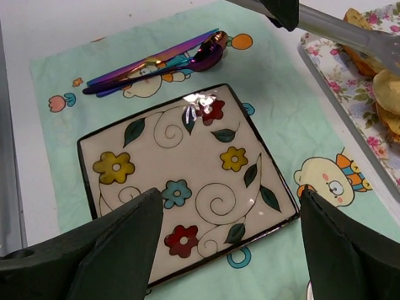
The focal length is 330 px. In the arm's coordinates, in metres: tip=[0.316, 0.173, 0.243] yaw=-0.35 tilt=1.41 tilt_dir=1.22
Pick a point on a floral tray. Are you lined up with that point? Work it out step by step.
Floral tray: at (397, 174)
Where the gripper would land, going straight down: (241, 283)
Offset right in the picture ≈ 0.184 m
Offset up in the picture ≈ 0.125 m
Picture right, in the arm's axes = (cos(yaw), sin(yaw)) = (cos(-0.35), sin(-0.35)) = (0.939, -0.343)
Picture up, in the arm's axes = (-sin(yaw), cos(yaw)) = (0.343, 0.939)
Move = offset right × picture right + offset up × picture up = 0.184 × (0.939, -0.343) + 0.125 × (0.343, 0.939) = (0.216, 0.054) m
Goal = tip + move = (0.316, 0.173) + (0.216, 0.054) = (0.532, 0.227) m
Distance to move = √(0.216² + 0.054²) = 0.223 m
Lined up (within 0.02 m)? 0.223 ≥ 0.02, so no
